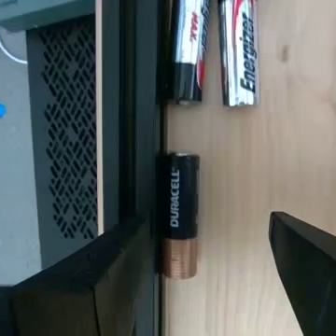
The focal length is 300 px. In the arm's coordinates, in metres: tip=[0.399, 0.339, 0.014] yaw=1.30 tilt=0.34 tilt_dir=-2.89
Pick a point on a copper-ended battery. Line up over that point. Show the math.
Copper-ended battery: pixel (178, 227)
Going straight down, the gripper lands at: (220, 216)
Gap right in the image ≈ -0.014 m
Gap up in the image ≈ -0.001 m
Image right, in the arm's axes = (cos(yaw), sin(yaw)) = (cos(1.30), sin(1.30)) = (0.267, 0.964)
Image up, in the arm's axes = (-sin(yaw), cos(yaw)) = (-0.964, 0.267)
Move = gap right · image right + gap up · image up = -0.014 · (0.267, 0.964) + (-0.001) · (-0.964, 0.267) = (-0.003, -0.014) m
Target = tip + move = (0.399, 0.339) + (-0.003, -0.014) = (0.396, 0.325) m
Length of the move = √((-0.003)² + (-0.014)²) = 0.014 m
Lined up already (within 0.02 m)? 0.014 < 0.02, so yes
